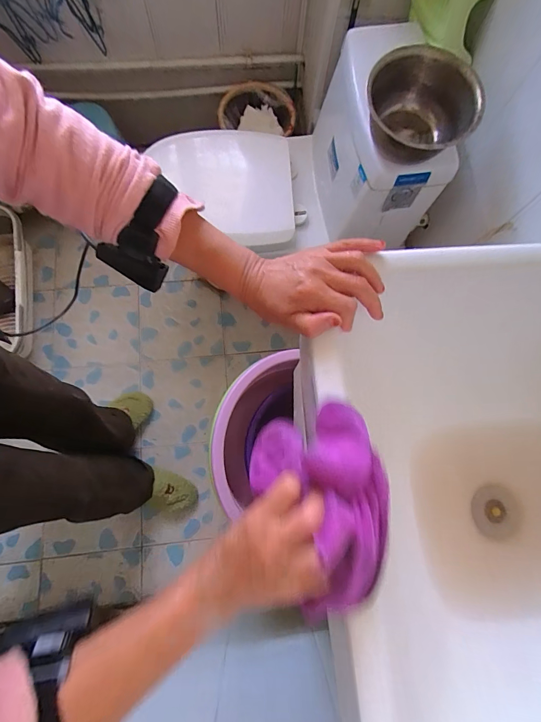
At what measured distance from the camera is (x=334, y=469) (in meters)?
0.293

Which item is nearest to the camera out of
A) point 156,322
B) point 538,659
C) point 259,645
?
point 538,659

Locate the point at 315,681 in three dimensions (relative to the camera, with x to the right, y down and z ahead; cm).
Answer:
(8.8, 62.7, 68.8)

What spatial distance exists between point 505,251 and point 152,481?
1.034 metres

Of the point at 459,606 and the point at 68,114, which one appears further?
the point at 459,606

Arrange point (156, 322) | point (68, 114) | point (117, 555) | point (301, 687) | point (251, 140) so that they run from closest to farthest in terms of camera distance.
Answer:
point (68, 114)
point (301, 687)
point (251, 140)
point (117, 555)
point (156, 322)

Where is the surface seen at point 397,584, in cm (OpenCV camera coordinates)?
(16.6, 29.2, 46.0)

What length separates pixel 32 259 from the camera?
4.301 ft

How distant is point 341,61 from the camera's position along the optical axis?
0.854 meters

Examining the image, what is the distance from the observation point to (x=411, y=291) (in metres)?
0.402

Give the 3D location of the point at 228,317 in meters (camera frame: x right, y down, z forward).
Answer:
(-0.155, -0.163, 1.315)

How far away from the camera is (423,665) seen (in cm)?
40.6

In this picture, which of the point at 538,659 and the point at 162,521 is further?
the point at 162,521

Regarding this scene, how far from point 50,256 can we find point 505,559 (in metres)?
1.555

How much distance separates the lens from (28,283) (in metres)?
1.210

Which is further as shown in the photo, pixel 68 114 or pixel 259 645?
pixel 259 645

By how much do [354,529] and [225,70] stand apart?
1398 mm

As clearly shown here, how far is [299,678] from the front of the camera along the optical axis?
2.295ft

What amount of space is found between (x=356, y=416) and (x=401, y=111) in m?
0.664

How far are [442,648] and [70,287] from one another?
1480 millimetres

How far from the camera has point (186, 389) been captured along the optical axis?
1.238 m

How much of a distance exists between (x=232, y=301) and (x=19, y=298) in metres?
0.697

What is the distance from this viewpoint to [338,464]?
0.296 meters
